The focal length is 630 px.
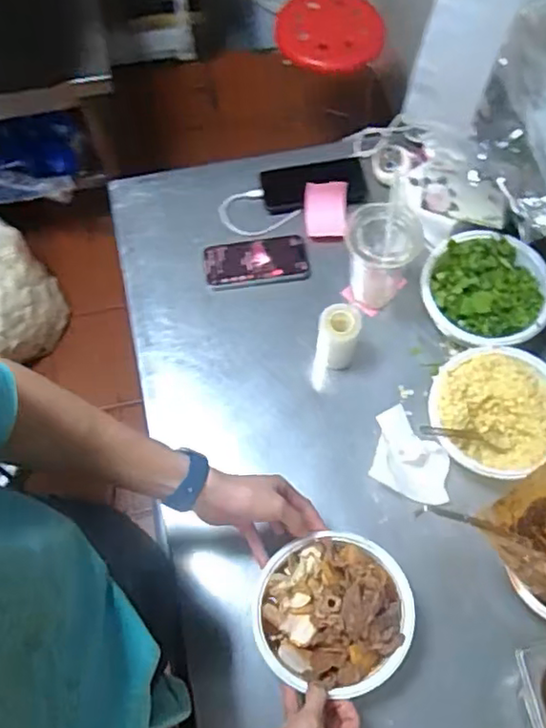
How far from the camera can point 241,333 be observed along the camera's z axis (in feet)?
2.86

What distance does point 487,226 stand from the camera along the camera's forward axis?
2.848 ft

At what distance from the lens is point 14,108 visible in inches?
57.33

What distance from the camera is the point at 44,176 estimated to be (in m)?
1.72

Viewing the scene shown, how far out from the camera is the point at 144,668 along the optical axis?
0.49 meters

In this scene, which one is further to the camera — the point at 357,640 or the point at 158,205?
the point at 158,205

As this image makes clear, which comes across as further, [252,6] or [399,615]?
[252,6]

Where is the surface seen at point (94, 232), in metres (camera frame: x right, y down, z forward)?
(-0.487, -0.351, 1.806)

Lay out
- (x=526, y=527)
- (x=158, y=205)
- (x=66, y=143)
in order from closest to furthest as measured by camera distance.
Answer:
(x=526, y=527) → (x=158, y=205) → (x=66, y=143)

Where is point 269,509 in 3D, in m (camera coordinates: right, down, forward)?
(-0.003, 0.149, 0.626)

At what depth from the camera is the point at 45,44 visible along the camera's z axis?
139.0 cm

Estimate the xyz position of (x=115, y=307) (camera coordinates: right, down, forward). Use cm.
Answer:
(-44.2, -15.1, 183.8)

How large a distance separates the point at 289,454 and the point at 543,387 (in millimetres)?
333

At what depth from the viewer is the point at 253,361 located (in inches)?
33.46

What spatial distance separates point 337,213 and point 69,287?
108.9cm

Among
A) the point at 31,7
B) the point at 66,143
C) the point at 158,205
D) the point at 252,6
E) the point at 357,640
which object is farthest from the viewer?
the point at 252,6

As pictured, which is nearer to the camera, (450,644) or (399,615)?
(399,615)

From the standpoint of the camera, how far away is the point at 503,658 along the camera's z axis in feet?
2.29

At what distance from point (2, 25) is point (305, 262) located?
882 mm

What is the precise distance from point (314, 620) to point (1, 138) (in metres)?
1.48

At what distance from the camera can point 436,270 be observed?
2.798 ft

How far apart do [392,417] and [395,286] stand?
0.21m

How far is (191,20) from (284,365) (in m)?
1.84
